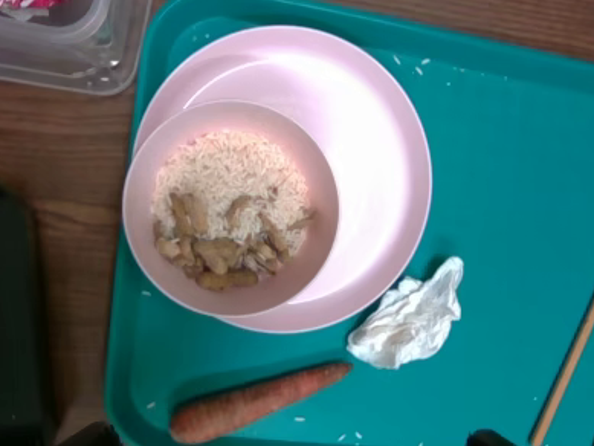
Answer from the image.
Real-world size check: the white tissue or the wide pale pink bowl at column 240, row 116, which is smaller?
white tissue
From the camera's view, to reach the white tissue, which way must the wide pale pink bowl at column 240, row 116 travel horizontally?
right
i want the wide pale pink bowl at column 240, row 116 where the carrot at column 213, row 416 is. how far left/right, up/down and forward/back in camera terms? (in meters)
left: 0.022, down: 0.182, forward: 0.038
For reaching the wide pale pink bowl at column 240, row 116, does the white tissue go up or down in the picture?
up
